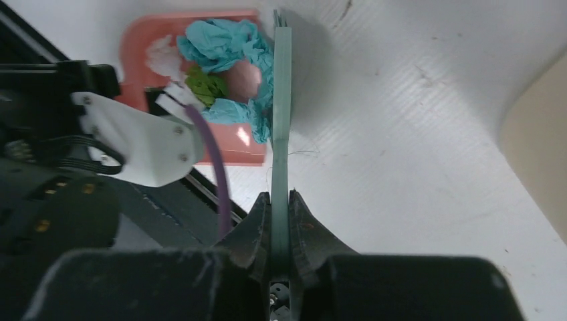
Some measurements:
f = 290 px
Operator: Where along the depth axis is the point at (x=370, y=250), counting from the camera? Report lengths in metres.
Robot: 0.323 m
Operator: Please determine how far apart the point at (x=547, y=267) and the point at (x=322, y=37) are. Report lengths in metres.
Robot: 0.299 m
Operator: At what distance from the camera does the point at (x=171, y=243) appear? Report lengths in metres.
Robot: 0.422 m
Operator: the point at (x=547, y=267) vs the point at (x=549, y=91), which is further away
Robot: The point at (x=547, y=267)
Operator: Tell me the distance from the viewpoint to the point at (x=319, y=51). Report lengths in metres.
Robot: 0.246 m
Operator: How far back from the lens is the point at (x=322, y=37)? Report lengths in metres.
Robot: 0.240 m
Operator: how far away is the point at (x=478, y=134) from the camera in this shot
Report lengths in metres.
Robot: 0.238 m
